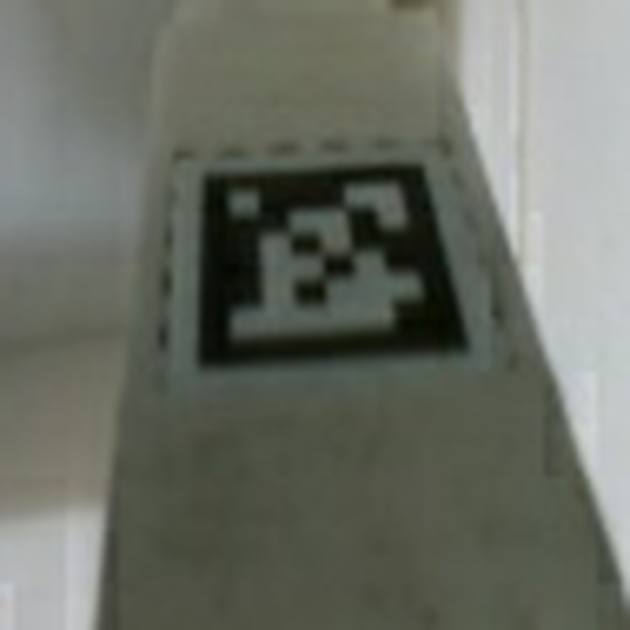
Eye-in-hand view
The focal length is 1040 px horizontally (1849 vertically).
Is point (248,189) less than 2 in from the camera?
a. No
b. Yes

a

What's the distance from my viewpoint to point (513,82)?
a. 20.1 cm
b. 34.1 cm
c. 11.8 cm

c

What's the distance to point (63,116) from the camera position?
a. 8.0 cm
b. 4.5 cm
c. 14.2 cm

c

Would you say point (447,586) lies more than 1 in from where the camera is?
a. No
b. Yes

b

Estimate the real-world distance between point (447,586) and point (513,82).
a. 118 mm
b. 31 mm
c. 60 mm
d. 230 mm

c

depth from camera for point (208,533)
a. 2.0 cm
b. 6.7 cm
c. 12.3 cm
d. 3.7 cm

b

